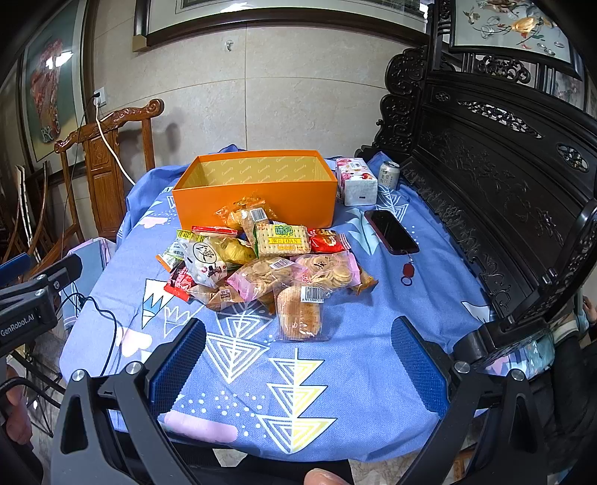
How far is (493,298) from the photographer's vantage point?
316mm

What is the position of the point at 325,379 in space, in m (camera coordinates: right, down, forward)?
(0.034, 0.164, 0.267)

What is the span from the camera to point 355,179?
0.545 m

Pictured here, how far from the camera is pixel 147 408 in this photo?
4.6cm

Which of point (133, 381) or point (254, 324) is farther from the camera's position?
point (254, 324)

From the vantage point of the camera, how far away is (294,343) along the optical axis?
302mm

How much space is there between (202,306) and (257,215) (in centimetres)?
17.6

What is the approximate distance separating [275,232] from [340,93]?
595mm

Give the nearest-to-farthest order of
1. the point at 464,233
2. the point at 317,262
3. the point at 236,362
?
the point at 236,362
the point at 317,262
the point at 464,233

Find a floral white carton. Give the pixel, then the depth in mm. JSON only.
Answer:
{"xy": [357, 183], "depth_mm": 549}

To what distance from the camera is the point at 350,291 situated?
0.385m

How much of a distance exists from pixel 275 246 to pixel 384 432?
1.019ft

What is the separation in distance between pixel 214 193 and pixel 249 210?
0.342 ft

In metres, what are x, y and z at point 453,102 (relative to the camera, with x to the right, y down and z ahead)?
(0.411, -0.404, 0.408)

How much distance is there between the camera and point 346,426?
22.0 centimetres

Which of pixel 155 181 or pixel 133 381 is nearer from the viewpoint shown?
pixel 133 381

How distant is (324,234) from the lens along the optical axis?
1.415 ft

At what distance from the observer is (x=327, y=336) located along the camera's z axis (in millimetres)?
319
